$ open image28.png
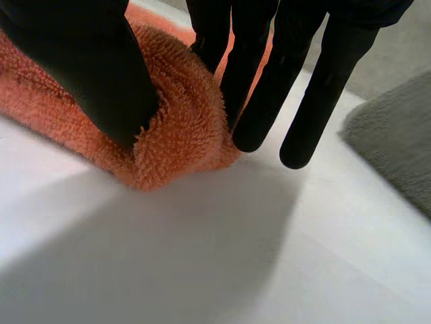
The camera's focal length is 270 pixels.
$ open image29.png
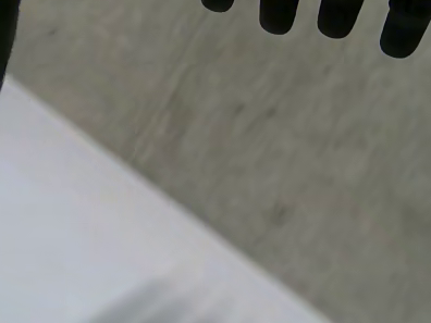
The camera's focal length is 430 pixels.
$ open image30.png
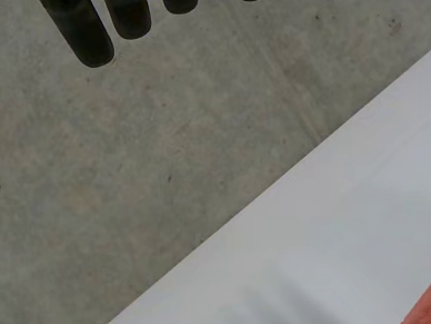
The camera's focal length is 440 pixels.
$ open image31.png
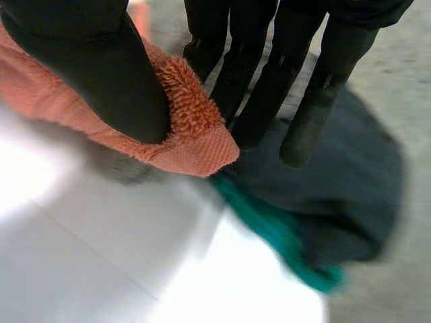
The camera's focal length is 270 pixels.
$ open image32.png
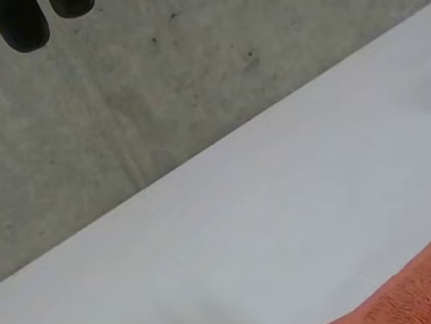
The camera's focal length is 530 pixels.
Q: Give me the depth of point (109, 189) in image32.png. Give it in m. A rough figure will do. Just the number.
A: 0.65
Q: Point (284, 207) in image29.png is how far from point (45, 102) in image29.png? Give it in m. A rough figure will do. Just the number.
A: 0.38
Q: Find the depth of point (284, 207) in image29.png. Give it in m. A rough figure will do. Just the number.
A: 0.52
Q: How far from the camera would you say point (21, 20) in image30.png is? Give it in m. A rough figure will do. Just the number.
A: 0.52
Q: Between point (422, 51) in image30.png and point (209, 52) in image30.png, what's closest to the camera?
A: point (209, 52) in image30.png
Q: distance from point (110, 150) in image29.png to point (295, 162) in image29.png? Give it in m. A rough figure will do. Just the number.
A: 0.26
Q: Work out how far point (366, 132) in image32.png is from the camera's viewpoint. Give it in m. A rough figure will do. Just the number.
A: 0.53
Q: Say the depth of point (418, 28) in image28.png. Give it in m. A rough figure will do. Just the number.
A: 0.49
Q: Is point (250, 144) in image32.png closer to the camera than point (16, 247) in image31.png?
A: No
